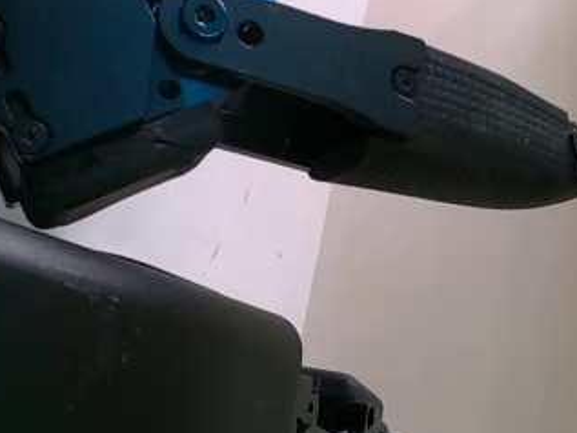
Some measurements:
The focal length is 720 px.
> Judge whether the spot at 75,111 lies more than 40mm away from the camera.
Yes
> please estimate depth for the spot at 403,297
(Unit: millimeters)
673mm or so.
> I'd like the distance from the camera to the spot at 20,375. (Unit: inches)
It's about 2.5in away.
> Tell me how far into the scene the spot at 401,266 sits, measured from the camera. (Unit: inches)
About 26.8in.
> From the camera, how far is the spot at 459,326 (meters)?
About 0.655m from the camera.
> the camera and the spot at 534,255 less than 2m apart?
Yes
